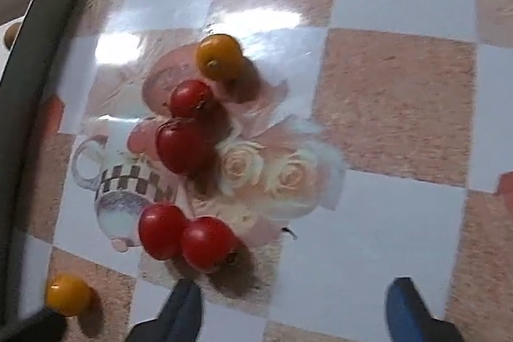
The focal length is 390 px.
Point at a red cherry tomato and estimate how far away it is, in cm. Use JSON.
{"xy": [162, 221], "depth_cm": 14.9}
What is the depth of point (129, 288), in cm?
16.8
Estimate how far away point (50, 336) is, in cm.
11.7
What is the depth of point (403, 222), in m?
0.14
